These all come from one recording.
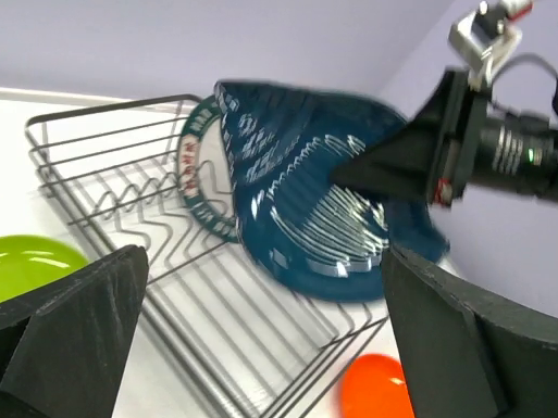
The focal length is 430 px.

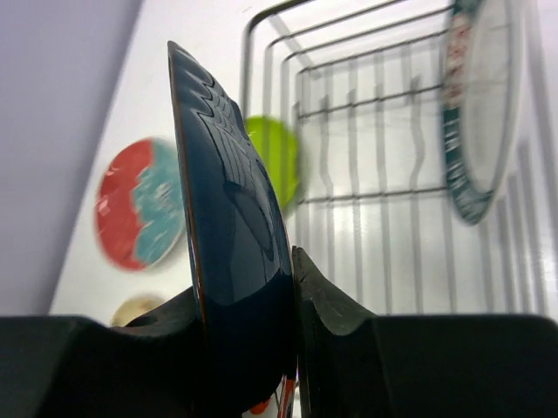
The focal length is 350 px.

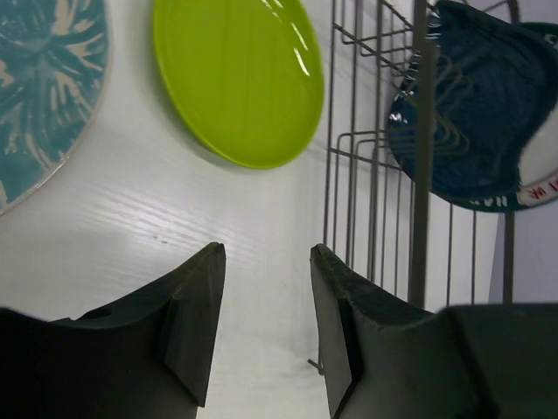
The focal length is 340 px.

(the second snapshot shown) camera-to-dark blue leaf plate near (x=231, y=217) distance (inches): 3.9
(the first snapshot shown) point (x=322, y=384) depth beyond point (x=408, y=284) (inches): 16.0
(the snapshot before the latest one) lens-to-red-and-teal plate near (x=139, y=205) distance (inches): 22.0
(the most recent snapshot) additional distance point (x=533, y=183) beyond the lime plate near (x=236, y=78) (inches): 4.0
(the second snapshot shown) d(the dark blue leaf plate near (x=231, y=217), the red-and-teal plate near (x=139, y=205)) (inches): 19.9
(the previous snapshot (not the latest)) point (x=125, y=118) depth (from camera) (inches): 24.6
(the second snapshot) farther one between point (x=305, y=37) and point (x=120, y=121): point (x=120, y=121)
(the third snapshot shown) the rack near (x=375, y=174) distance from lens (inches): 15.0
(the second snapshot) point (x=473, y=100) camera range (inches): 11.8
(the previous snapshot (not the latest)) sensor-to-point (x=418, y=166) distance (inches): 14.5
